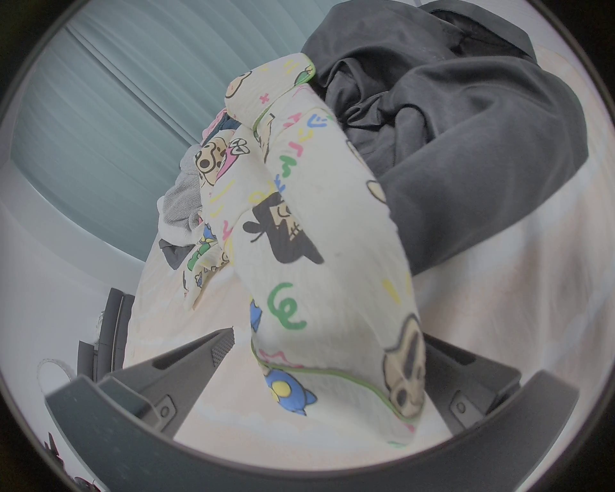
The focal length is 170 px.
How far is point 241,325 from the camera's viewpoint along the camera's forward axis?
12.7 cm

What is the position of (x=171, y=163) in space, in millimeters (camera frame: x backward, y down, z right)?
(-965, -635, -1038)

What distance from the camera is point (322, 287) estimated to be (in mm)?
64

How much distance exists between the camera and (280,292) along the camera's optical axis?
0.233 ft

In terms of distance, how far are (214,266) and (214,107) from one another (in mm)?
1225

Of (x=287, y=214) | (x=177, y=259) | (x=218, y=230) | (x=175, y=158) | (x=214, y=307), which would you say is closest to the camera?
(x=287, y=214)

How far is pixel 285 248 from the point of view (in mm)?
74

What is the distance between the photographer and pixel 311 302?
2.57 inches

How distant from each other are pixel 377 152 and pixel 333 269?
7.6 cm

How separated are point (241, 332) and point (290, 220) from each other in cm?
10.8

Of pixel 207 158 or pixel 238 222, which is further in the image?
pixel 207 158

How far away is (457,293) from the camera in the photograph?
6.4 centimetres

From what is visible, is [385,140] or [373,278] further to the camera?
[385,140]

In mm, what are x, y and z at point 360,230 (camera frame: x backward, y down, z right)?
(-56, -5, 18)

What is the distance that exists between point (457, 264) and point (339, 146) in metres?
0.08

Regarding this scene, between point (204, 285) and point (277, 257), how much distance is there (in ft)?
0.55

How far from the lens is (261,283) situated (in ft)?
0.25

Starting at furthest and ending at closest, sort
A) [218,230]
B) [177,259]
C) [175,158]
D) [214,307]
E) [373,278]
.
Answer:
[175,158] → [177,259] → [214,307] → [218,230] → [373,278]

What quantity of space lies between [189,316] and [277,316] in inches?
7.33

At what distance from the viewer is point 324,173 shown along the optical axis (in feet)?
0.21

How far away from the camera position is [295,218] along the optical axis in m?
0.07

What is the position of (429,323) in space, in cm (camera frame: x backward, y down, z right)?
(-6.5, 3.7, 5.9)

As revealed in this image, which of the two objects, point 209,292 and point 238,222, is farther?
point 209,292
